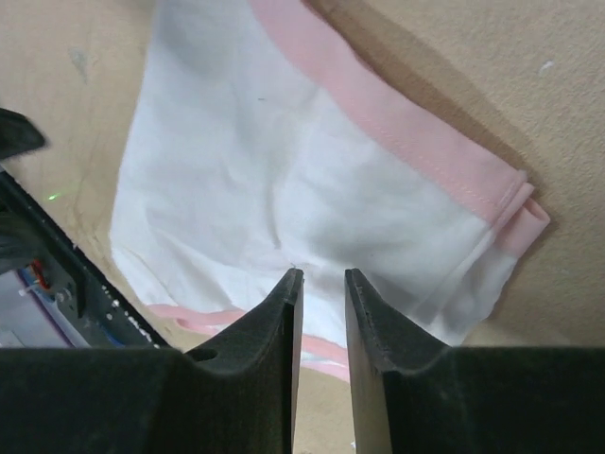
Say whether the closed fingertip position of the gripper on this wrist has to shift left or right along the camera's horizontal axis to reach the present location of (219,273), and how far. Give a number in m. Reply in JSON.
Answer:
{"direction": "left", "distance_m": 0.049}

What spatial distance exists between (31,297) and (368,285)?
499mm

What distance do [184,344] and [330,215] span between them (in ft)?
0.676

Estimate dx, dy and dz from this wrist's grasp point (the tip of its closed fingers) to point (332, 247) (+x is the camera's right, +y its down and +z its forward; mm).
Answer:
(3, -10, 4)

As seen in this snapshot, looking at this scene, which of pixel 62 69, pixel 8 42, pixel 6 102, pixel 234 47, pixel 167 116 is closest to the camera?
pixel 234 47

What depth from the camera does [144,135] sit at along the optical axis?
0.670ft

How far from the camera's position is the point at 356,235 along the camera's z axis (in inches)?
5.72

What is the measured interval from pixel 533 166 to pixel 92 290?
0.367 m

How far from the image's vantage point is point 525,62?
96mm

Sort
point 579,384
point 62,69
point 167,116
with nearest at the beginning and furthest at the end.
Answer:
point 579,384 < point 167,116 < point 62,69

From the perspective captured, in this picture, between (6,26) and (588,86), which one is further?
(6,26)

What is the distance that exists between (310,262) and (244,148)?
0.170 ft

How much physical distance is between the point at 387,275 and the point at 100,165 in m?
0.200

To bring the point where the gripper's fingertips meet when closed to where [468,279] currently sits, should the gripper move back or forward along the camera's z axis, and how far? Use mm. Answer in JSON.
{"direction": "back", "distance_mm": 22}

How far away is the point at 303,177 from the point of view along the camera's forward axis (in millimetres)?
148

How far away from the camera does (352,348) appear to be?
0.399 feet

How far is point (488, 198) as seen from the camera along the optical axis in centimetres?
11.3

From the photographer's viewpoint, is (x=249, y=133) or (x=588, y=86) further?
(x=249, y=133)

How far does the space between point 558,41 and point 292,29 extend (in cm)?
7.6

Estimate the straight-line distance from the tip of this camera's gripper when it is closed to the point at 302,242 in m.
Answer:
0.018

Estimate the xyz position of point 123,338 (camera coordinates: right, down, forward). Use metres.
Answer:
(-0.158, 0.099, 0.371)

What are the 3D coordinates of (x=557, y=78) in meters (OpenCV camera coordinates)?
(0.060, -0.035, 0.093)

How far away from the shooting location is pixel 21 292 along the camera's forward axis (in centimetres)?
48.2

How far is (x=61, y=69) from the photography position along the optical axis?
0.783 ft

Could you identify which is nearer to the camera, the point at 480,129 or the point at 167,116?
the point at 480,129

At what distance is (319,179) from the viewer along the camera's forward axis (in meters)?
0.144

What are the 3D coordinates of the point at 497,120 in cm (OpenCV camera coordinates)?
(5.2, -2.8, 10.6)
